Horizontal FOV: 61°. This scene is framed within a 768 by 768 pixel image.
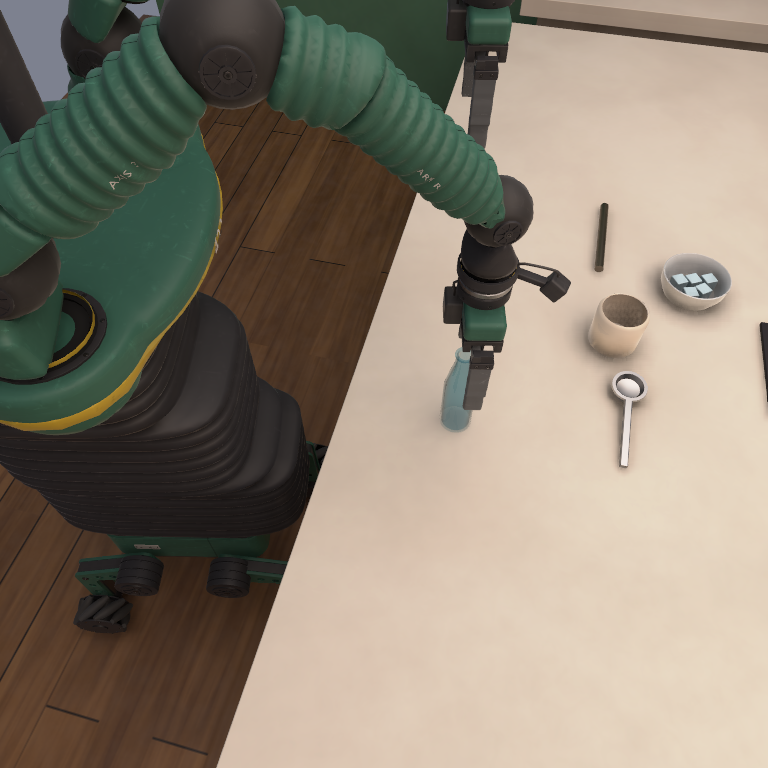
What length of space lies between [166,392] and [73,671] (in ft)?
3.073

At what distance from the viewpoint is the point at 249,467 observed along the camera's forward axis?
117.2 centimetres

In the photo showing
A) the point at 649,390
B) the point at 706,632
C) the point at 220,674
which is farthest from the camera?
the point at 220,674

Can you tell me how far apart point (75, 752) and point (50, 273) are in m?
1.256

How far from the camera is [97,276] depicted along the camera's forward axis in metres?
0.754

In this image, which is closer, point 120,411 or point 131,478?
point 120,411

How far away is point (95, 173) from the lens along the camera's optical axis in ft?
1.674

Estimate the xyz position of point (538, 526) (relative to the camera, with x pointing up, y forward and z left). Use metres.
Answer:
(-0.198, 0.905, -0.214)

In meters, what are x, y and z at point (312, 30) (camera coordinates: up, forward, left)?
(0.261, 0.482, 0.053)

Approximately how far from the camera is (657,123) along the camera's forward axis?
4.799 feet

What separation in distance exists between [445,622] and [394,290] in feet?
1.908

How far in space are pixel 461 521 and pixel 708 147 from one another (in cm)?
104.8

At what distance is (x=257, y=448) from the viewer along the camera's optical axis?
119.6cm

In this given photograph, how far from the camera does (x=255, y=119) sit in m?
2.793

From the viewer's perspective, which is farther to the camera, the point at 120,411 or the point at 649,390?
the point at 649,390

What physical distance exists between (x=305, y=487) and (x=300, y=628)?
0.566 metres

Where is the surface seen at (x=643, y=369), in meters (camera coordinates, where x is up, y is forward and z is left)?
(0.024, 1.062, -0.423)

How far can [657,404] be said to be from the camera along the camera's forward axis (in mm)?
1022

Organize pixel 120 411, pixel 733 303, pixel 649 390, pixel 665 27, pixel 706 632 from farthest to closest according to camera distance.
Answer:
pixel 665 27 → pixel 733 303 → pixel 649 390 → pixel 120 411 → pixel 706 632

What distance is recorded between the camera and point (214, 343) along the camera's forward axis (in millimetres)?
1067

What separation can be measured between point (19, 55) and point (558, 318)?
0.846 m

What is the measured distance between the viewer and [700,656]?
2.641 feet

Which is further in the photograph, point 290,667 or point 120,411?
point 120,411
